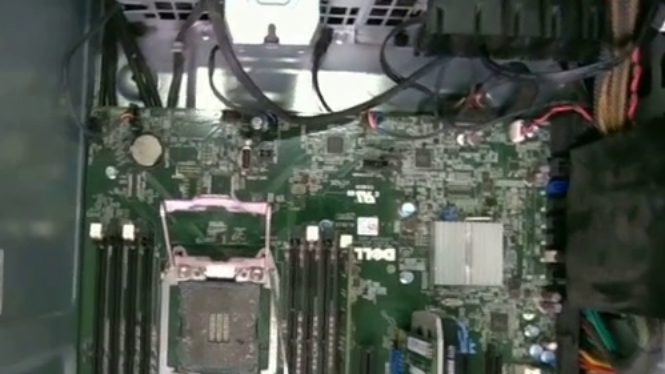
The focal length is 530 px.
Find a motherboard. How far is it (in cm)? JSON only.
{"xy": [359, 257], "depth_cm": 34.6}
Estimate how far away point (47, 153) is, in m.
0.29
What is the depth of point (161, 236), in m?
0.35
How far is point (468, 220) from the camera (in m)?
0.34
